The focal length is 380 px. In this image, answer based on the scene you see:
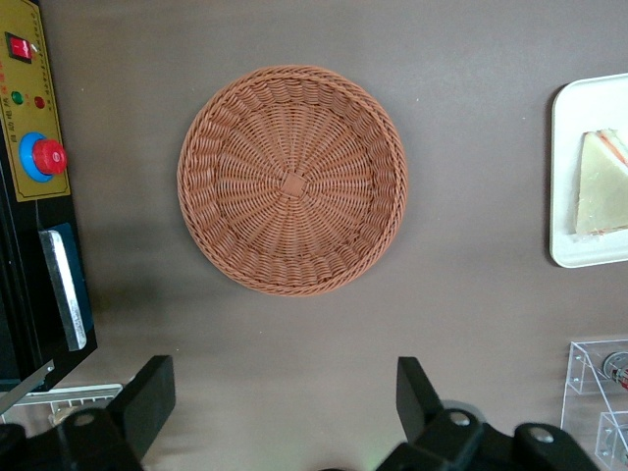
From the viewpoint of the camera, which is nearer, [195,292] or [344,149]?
[344,149]

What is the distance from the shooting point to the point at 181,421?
0.632 meters

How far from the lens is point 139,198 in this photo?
53.7 cm

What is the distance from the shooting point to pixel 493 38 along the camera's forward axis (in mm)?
495

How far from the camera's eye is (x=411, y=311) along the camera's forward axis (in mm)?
590

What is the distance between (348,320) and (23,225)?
43.7 cm

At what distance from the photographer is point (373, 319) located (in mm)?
592

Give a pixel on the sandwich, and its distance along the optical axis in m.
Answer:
[601, 183], 0.539 m

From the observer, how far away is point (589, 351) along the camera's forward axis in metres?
0.613

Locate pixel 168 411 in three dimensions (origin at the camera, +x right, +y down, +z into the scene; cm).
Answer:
(-5.6, 6.4, 14.2)

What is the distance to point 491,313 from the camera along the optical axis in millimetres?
594

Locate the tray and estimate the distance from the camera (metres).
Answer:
(568, 177), 0.537 metres

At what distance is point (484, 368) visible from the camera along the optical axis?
0.618m

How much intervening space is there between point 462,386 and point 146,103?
64.2 centimetres

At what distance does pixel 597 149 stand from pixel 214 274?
0.574 meters

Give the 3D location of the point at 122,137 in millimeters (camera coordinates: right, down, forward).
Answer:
(-265, -140, 516)

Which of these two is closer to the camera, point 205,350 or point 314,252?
point 314,252

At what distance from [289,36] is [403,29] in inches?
5.82

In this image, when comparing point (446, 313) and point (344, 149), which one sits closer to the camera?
point (344, 149)
